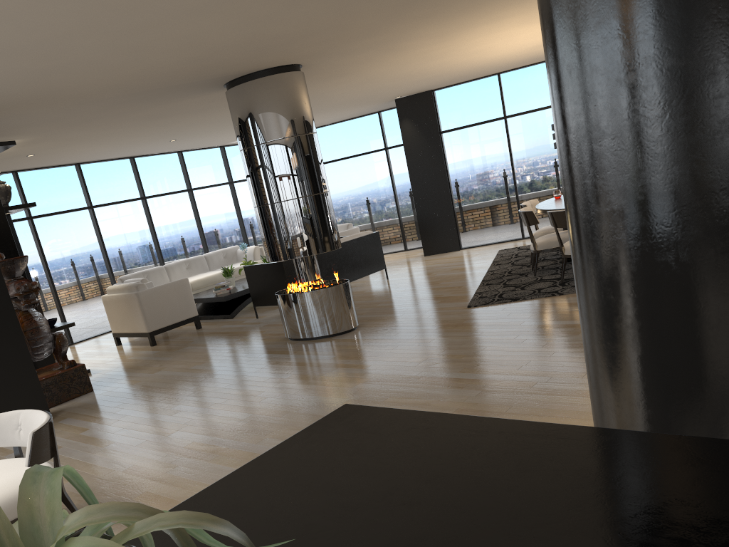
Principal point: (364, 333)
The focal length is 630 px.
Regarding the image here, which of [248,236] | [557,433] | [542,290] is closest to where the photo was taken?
[557,433]

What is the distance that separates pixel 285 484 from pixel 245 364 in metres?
5.45

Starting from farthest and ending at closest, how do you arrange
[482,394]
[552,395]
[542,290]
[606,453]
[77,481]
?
[542,290], [482,394], [552,395], [606,453], [77,481]

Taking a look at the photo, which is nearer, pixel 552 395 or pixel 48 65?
pixel 552 395

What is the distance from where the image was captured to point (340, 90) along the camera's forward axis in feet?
27.6

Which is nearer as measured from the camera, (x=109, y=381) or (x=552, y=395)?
(x=552, y=395)

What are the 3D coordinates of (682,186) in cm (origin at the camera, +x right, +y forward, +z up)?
(85, 167, 39)

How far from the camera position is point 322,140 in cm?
1262

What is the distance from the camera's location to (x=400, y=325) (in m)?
6.55

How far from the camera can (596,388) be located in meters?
2.02

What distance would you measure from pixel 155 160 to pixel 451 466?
1138cm

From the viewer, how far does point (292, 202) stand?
20.9 feet

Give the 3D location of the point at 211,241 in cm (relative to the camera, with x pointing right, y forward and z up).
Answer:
(-292, 1203, 177)

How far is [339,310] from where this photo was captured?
6638mm

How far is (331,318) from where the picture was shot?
664 cm

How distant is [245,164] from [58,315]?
511cm

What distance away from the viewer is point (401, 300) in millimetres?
7820

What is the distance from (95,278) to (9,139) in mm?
3716

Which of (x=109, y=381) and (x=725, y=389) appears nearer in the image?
(x=725, y=389)

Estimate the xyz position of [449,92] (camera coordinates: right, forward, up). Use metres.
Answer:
(1.42, 10.52, 4.03)

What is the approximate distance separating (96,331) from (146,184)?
108 inches

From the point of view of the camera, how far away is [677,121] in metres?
1.63

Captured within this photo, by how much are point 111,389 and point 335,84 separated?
454 centimetres
